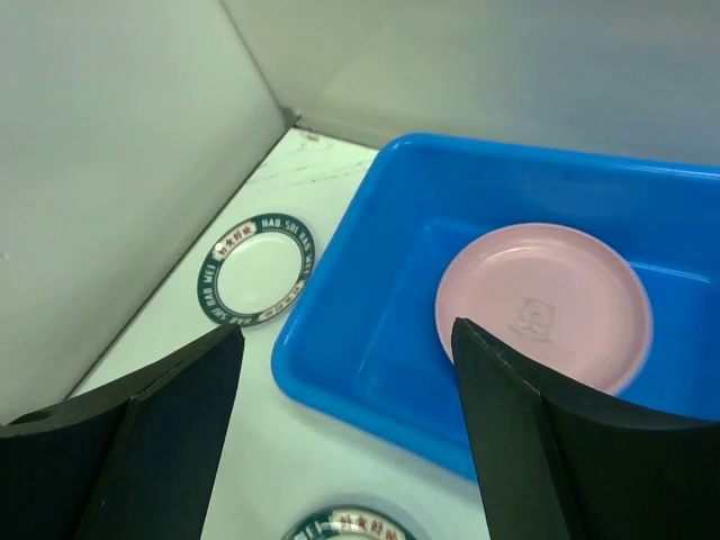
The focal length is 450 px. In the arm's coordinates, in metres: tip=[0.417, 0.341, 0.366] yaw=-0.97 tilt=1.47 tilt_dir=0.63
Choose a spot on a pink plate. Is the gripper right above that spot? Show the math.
Pink plate: pixel (546, 287)
Spot straight below the gripper: (440, 458)
Error right in the picture ≈ 0.116 m
Error up in the picture ≈ 0.181 m
Picture right, in the arm's axes = (cos(yaw), sin(yaw)) = (cos(-0.97), sin(-0.97)) = (0.565, -0.825)
Picture up, in the arm's axes = (-sin(yaw), cos(yaw)) = (0.825, 0.565)
Move = error right × picture right + error up × picture up = 0.116 × (0.565, -0.825) + 0.181 × (0.825, 0.565) = (0.215, 0.007) m
Goal = tip + move = (0.417, 0.341) + (0.215, 0.007) = (0.632, 0.348) m
Length of the move = √(0.215² + 0.007²) = 0.215 m
Lined up (within 0.02 m)? 0.215 ≥ 0.02, so no
